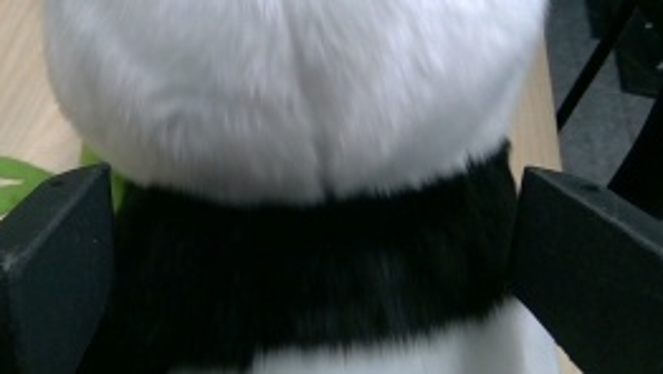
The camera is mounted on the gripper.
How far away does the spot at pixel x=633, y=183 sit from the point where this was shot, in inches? approximately 18.7in
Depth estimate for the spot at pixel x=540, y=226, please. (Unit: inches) approximately 3.7in
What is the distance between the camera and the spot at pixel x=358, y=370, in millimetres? approximately 108mm
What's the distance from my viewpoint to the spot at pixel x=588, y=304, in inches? approximately 3.3in
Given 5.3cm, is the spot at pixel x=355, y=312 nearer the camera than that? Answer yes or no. no
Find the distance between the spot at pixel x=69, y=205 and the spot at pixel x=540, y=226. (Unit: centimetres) approximately 7.3cm
